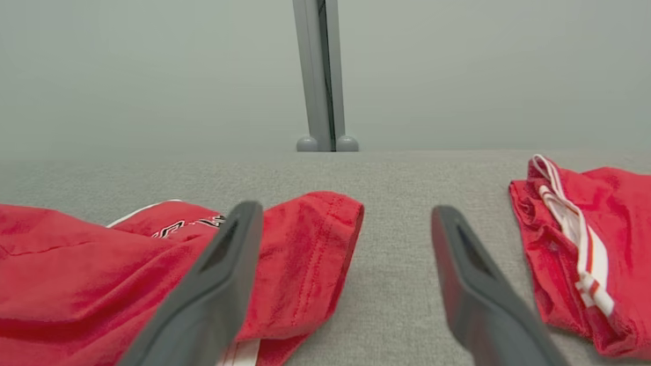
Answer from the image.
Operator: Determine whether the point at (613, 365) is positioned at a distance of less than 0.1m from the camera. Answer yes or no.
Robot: No
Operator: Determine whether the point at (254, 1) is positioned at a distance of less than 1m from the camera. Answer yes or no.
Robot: Yes
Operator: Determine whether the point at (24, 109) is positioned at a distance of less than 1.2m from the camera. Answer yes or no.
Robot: Yes
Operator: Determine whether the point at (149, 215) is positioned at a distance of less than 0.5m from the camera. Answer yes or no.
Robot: Yes
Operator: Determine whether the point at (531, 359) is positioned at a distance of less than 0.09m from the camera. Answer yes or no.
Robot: Yes
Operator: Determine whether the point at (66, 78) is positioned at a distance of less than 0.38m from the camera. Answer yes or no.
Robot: No
